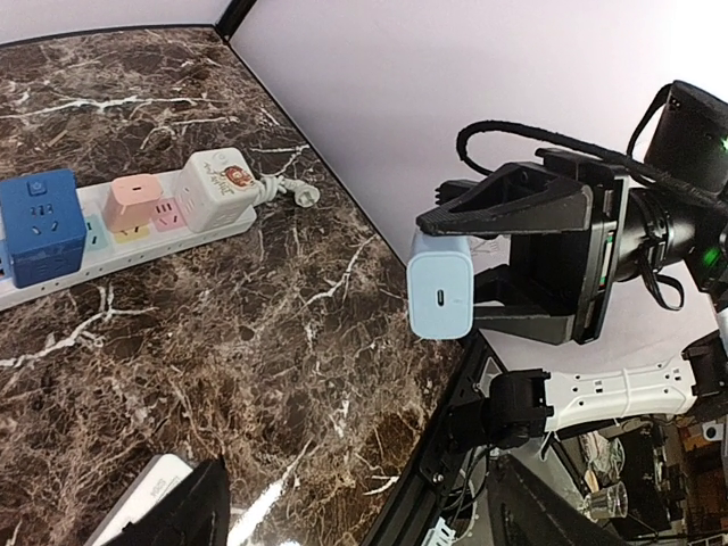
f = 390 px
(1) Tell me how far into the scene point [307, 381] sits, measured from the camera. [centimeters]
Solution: Point [307, 381] sits about 39.7 cm away.
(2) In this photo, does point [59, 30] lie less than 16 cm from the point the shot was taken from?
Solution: no
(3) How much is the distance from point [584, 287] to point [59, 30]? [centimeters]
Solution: My estimate is 65.0 cm.
